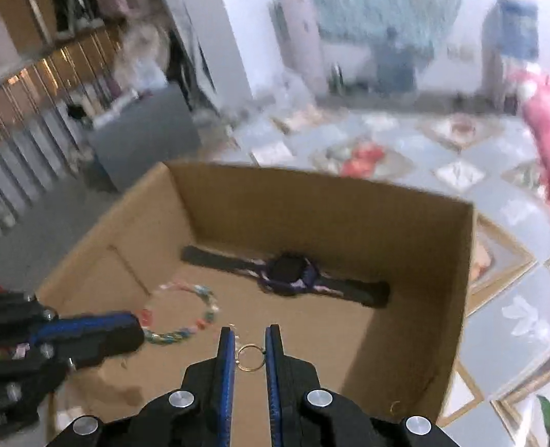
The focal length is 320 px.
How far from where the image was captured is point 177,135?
1.517 meters

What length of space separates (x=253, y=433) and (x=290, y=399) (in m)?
0.150

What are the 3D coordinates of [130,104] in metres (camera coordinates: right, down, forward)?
(-0.652, -0.575, 1.298)

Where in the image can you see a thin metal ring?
(250, 358)

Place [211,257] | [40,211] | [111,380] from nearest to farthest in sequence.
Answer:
[111,380] → [211,257] → [40,211]

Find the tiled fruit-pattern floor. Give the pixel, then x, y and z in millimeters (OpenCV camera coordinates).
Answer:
(519, 314), at (190, 61, 183)

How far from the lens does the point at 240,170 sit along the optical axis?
9.75 inches

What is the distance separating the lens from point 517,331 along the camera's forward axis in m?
0.175

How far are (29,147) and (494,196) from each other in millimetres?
2392

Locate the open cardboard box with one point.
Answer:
(460, 283)

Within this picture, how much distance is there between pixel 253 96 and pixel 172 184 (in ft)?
5.031

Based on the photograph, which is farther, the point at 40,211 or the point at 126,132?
the point at 40,211

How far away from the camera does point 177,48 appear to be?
1.546 m

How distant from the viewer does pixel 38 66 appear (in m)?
1.511

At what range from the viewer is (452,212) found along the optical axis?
0.580 ft

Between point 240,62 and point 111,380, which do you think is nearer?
point 111,380

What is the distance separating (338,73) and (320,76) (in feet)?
0.448

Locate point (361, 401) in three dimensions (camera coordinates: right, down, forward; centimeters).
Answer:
(6.2, 12.0, 18.7)

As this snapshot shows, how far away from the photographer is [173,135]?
4.911ft

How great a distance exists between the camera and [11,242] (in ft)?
4.865
